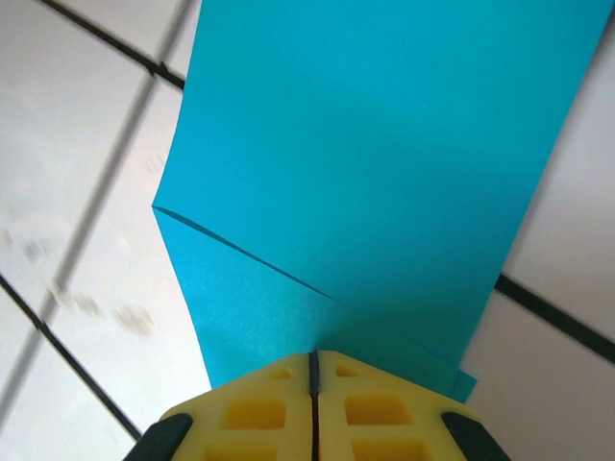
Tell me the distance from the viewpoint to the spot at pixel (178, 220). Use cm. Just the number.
11.2

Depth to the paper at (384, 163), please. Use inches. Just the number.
3.5

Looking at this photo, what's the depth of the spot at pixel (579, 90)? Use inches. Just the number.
2.9

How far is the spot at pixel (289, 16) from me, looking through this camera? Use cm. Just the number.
9.7

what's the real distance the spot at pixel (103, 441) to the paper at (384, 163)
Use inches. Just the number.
5.0

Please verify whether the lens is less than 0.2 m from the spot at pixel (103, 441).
yes

